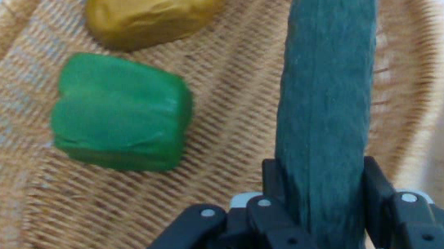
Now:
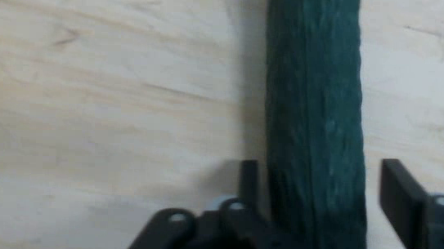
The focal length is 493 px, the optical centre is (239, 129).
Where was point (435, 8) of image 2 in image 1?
out of view
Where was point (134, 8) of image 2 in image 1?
out of view
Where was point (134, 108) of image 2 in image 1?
out of view
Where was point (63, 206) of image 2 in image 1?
out of view
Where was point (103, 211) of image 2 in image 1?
out of view
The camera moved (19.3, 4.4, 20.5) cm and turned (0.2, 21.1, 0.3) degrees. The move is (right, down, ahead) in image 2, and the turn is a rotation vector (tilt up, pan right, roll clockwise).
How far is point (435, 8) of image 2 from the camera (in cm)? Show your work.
Match in image 1: out of view, so can't triangulate
Estimated depth ≈ 26.3 cm
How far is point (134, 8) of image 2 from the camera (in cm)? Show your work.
Match in image 1: out of view, so can't triangulate
Estimated depth ≈ 21.0 cm
